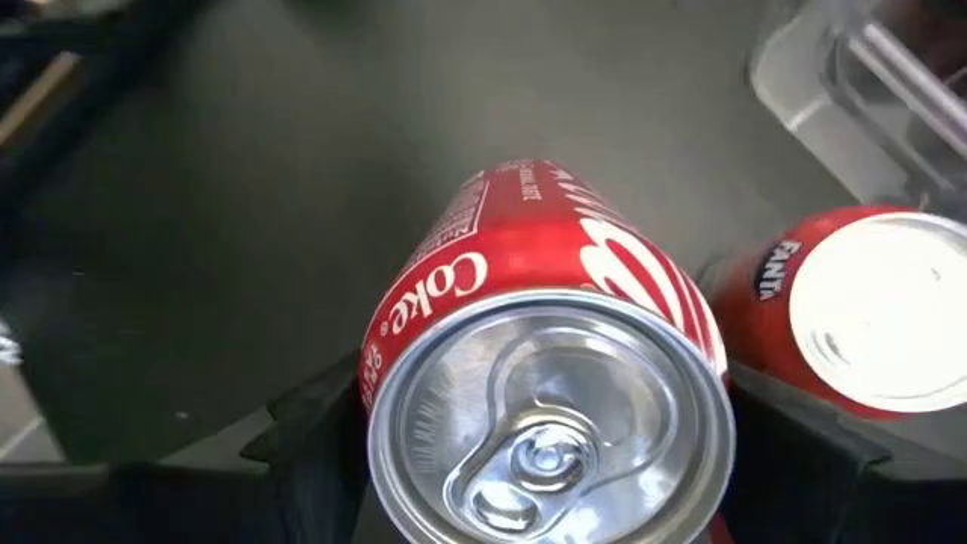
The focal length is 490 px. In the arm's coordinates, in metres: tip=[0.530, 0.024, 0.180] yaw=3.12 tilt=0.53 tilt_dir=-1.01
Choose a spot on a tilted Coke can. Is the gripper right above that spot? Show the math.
Tilted Coke can: pixel (547, 367)
Where the gripper would land: (533, 358)
Gap right in the picture ≈ 0.010 m
Gap up in the picture ≈ 0.002 m
Picture right, in the arm's axes = (cos(yaw), sin(yaw)) = (cos(3.12), sin(3.12)) = (-1.000, 0.022)
Picture up, in the arm's axes = (-sin(yaw), cos(yaw)) = (-0.022, -1.000)
Move = gap right × picture right + gap up × picture up = 0.010 × (-1.000, 0.022) + 0.002 × (-0.022, -1.000) = (-0.010, -0.002) m
New position = tip + move = (0.530, 0.024) + (-0.010, -0.002) = (0.520, 0.022) m
Length of the move = √((-0.010)² + (-0.002)²) = 0.010 m
Lined up (within 0.02 m)? 0.010 < 0.02, so yes
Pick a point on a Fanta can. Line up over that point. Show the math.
Fanta can: pixel (869, 307)
Where the gripper would land: (533, 358)
Gap right in the picture ≈ 0.085 m
Gap up in the picture ≈ 0.012 m
Picture right, in the arm's axes = (cos(yaw), sin(yaw)) = (cos(3.12), sin(3.12)) = (-1.000, 0.022)
Picture up, in the arm's axes = (-sin(yaw), cos(yaw)) = (-0.022, -1.000)
Move = gap right × picture right + gap up × picture up = 0.085 × (-1.000, 0.022) + 0.012 × (-0.022, -1.000) = (-0.085, -0.010) m
New position = tip + move = (0.530, 0.024) + (-0.085, -0.010) = (0.445, 0.014) m
Length of the move = √((-0.085)² + (-0.010)²) = 0.086 m
Lined up before the move (within 0.02 m)? 0.086 ≥ 0.02, so no
